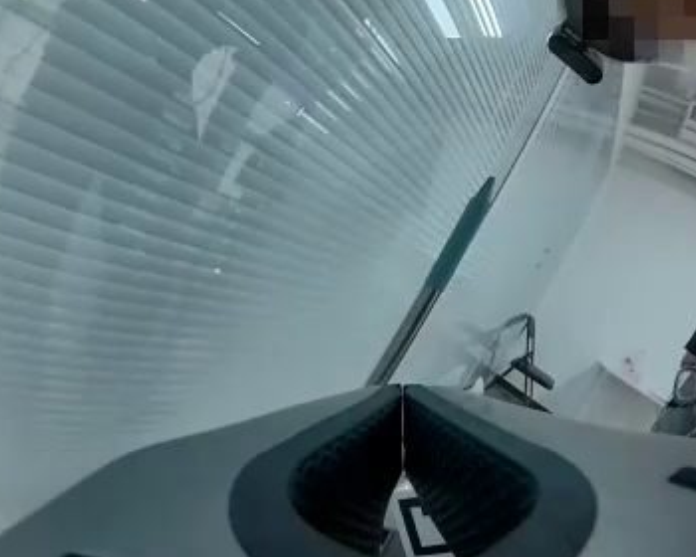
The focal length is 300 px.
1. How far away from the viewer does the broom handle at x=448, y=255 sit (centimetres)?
75.5cm.
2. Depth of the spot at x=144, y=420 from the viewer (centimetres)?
It's 42.6cm away.
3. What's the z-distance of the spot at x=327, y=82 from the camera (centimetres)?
It's 31.0cm away.
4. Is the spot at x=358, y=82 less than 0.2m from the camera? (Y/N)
N.
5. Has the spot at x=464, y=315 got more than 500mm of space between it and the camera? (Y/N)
Y.
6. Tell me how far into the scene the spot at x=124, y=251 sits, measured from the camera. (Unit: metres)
Depth: 0.287m.
